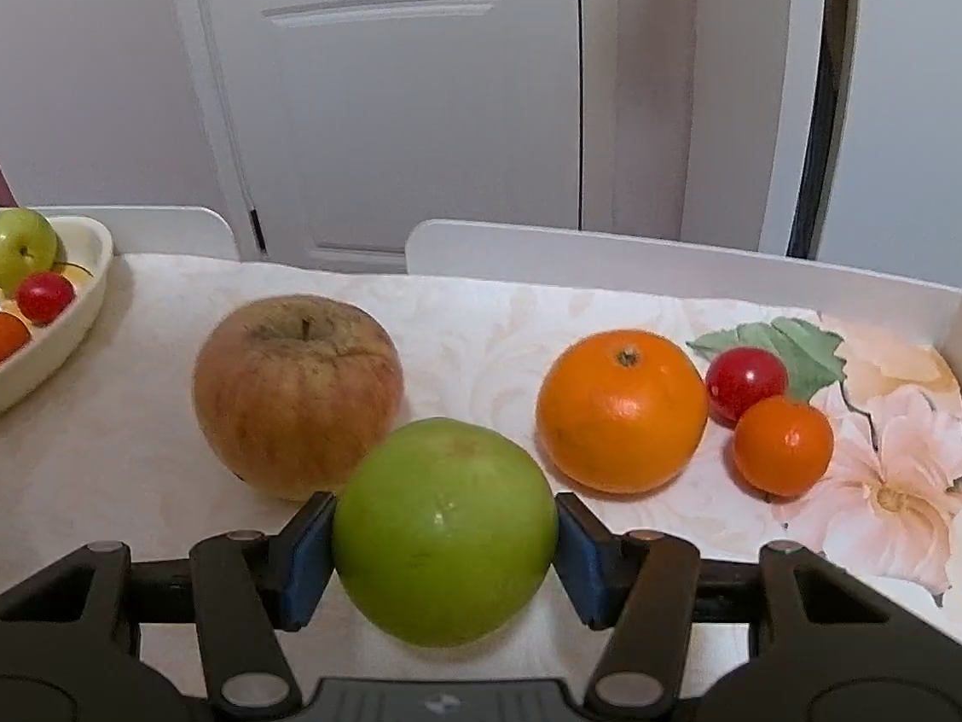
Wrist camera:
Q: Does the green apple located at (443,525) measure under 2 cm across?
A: no
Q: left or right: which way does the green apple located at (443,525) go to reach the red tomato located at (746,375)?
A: right
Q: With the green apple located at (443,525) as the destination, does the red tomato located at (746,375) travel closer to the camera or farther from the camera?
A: closer
